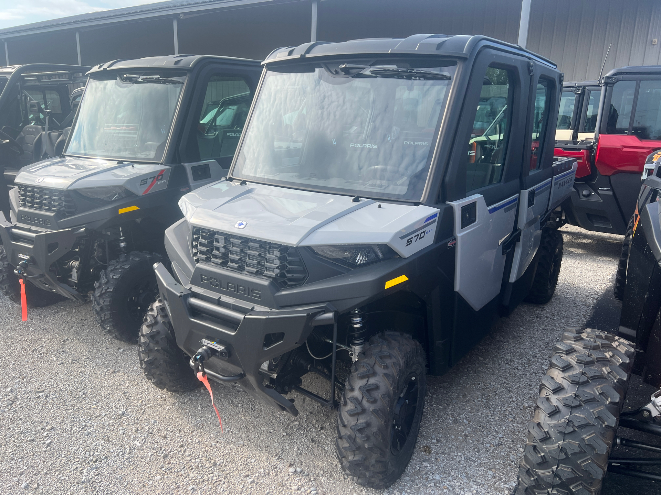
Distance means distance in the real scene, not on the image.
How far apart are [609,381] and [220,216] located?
1982 millimetres

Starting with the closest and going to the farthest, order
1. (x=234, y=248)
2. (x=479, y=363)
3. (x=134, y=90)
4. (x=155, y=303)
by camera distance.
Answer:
(x=234, y=248) < (x=155, y=303) < (x=479, y=363) < (x=134, y=90)

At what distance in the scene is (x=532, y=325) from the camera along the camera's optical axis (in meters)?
4.52

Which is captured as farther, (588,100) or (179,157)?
(588,100)

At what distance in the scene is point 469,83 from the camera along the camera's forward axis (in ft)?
8.63

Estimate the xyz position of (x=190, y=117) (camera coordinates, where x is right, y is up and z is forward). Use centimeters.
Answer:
(-125, 117, 441)

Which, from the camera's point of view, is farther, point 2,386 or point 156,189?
point 156,189

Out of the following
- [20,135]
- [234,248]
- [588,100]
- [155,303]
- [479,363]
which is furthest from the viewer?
[588,100]

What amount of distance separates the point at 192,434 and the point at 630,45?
14417 millimetres

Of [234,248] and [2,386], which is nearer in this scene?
[234,248]

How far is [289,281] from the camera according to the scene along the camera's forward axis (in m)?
2.36

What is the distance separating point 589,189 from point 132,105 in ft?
18.2

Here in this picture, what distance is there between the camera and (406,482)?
8.57ft

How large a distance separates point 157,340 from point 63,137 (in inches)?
133

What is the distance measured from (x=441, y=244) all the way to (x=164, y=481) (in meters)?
1.94

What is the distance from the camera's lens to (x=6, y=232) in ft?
13.4

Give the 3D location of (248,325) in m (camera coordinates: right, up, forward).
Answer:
(-0.38, -0.36, 2.27)

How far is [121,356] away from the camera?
390 centimetres

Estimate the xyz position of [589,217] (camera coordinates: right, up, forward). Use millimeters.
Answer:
(3491, 406, 6625)

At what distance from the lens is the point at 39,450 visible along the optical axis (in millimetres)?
2863

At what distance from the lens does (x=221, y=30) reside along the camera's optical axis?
19.0m

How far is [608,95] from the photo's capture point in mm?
6199

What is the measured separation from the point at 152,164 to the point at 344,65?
2239 millimetres
